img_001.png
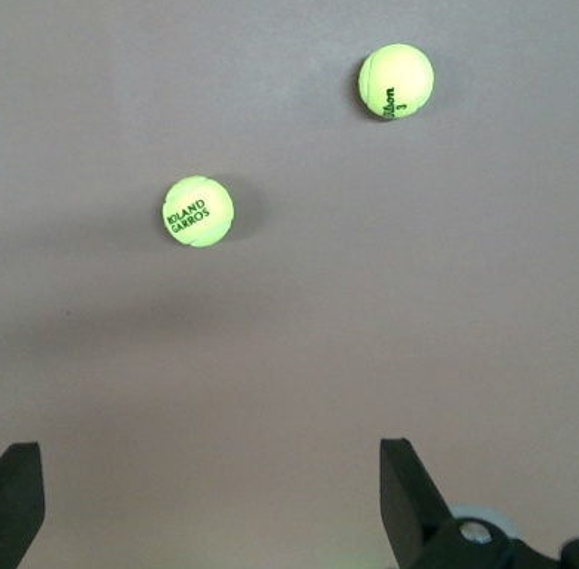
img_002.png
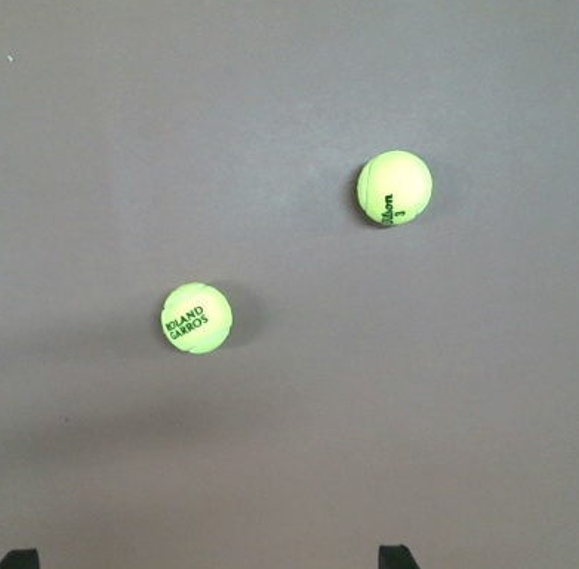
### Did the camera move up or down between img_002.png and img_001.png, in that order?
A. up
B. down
B

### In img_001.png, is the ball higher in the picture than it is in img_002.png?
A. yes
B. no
A

